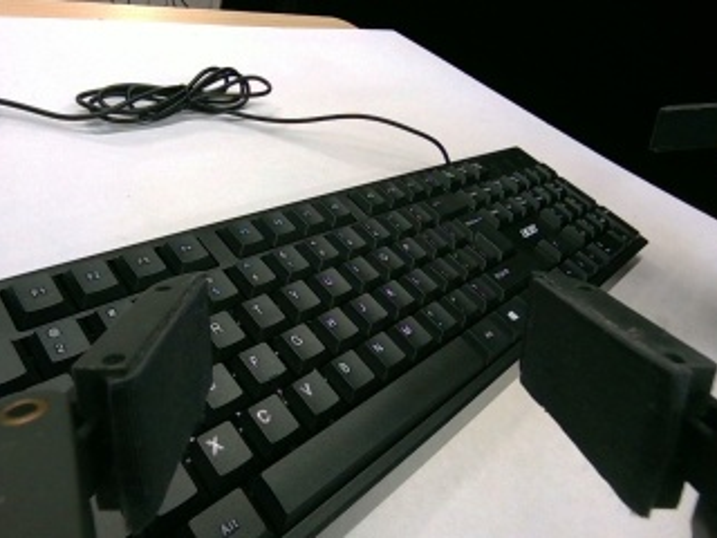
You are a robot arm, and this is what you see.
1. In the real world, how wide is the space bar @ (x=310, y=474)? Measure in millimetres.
Maybe 16 mm.
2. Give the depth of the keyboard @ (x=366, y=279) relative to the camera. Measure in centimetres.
It's about 21.8 cm away.
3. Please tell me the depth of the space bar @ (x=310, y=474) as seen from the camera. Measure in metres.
Looks like 0.149 m.
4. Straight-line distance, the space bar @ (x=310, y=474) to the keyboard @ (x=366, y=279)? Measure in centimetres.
It comes to 9.3 cm.
